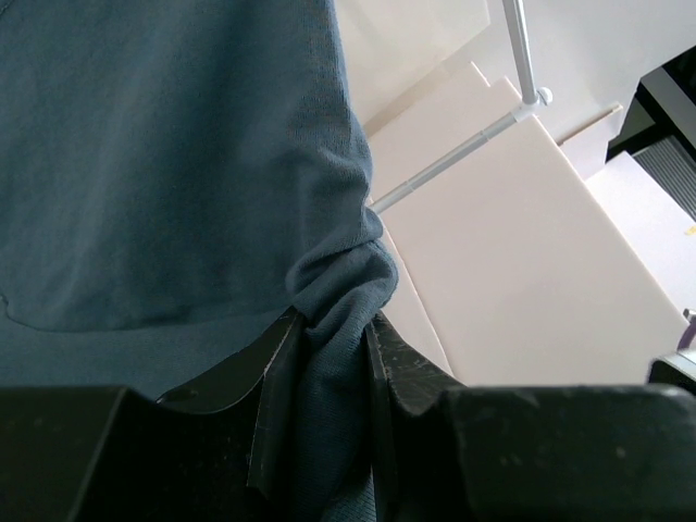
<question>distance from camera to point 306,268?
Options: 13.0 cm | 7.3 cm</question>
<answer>13.0 cm</answer>
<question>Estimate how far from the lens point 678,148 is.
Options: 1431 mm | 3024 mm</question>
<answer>3024 mm</answer>
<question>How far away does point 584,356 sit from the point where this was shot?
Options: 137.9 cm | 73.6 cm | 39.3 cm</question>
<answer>73.6 cm</answer>
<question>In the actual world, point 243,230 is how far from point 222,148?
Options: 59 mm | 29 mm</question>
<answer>29 mm</answer>
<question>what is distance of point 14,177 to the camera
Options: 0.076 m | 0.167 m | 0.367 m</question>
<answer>0.167 m</answer>
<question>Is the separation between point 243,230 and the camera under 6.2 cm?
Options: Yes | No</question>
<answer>No</answer>
